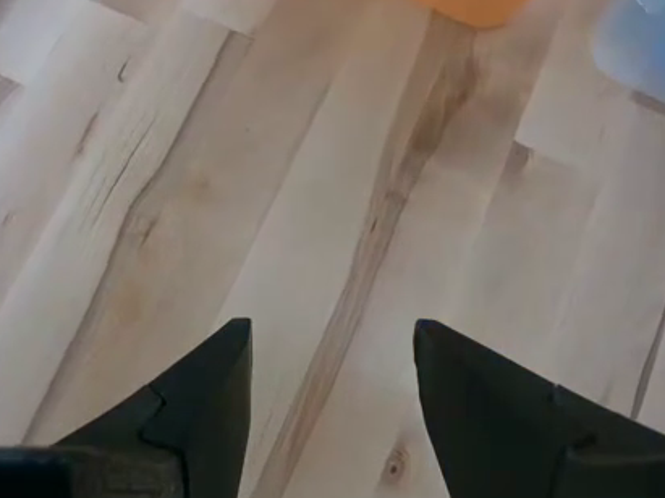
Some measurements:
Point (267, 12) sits 25.5 cm from the camera.
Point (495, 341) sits 22.8 cm from the camera.
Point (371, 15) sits 25.9 cm from the camera.
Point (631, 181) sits 24.9 cm from the camera.
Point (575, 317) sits 23.3 cm from the camera.
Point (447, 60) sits 25.6 cm from the camera.
